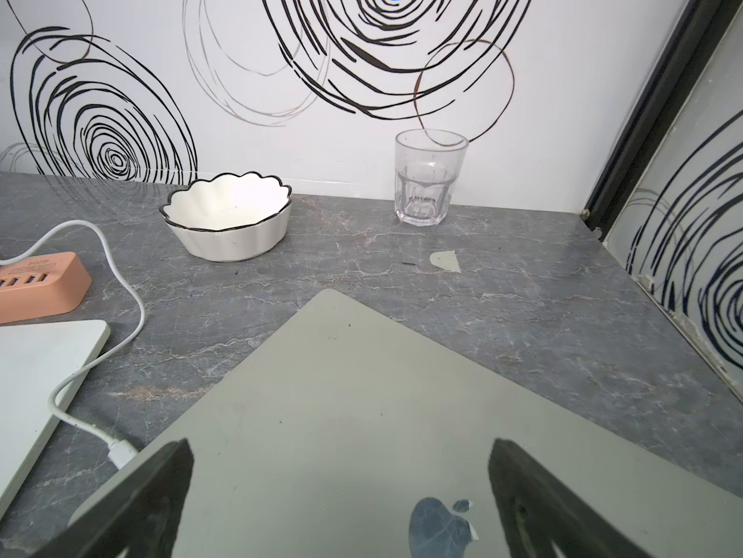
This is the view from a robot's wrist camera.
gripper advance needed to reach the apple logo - 20 mm
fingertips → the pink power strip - 304 mm
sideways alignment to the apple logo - Right by 47 mm
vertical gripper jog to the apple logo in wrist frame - Down by 80 mm
